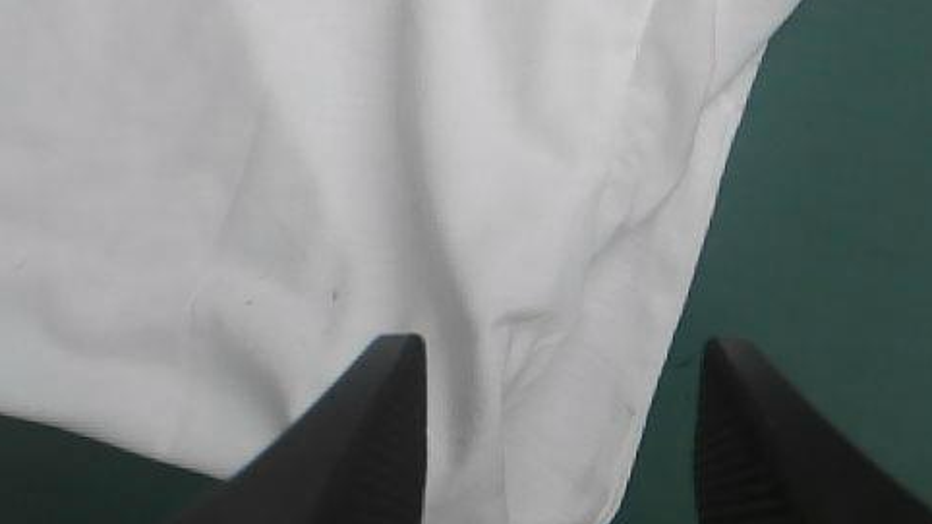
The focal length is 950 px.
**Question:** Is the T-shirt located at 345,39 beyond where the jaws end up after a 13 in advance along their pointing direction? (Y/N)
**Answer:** N

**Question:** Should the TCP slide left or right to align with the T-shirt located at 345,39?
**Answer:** left

